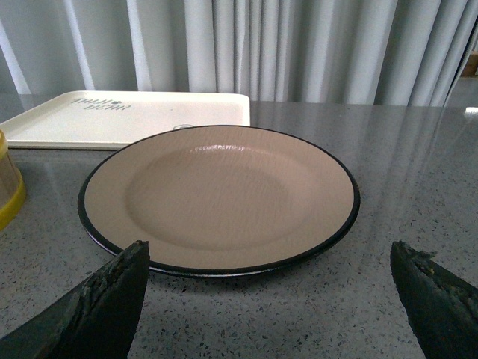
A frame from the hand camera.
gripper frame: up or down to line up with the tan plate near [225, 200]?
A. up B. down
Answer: B
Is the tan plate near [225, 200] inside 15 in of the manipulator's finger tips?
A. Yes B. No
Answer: A
